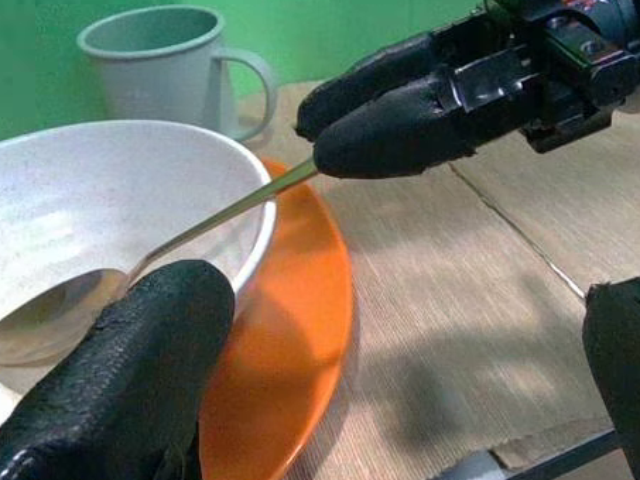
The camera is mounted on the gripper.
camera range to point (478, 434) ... 8 inches
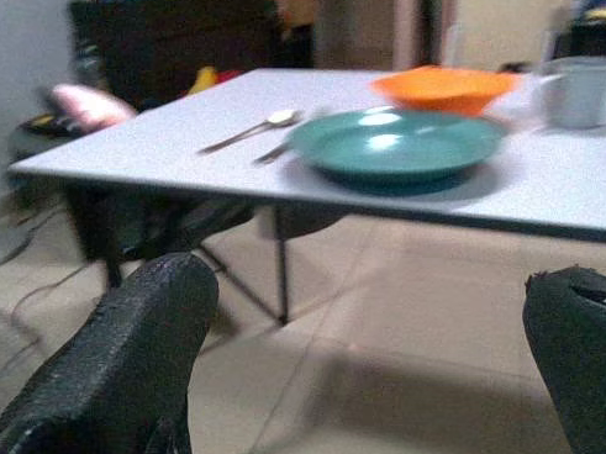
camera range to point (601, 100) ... 25 inches
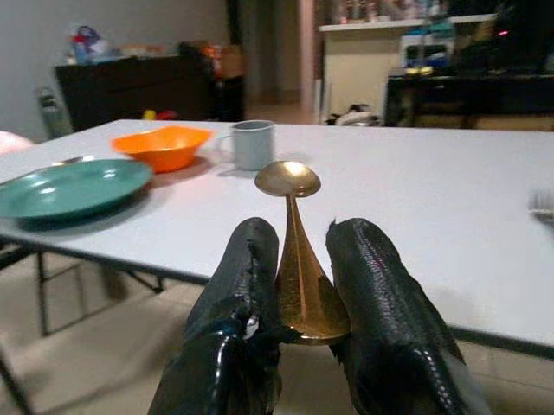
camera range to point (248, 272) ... 3 inches
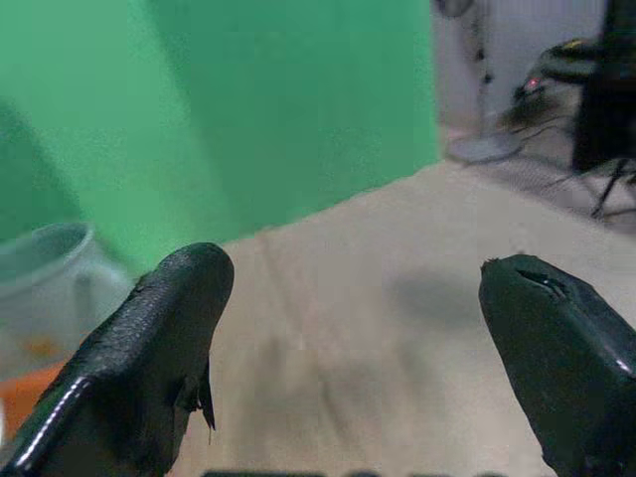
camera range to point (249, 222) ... 15 inches
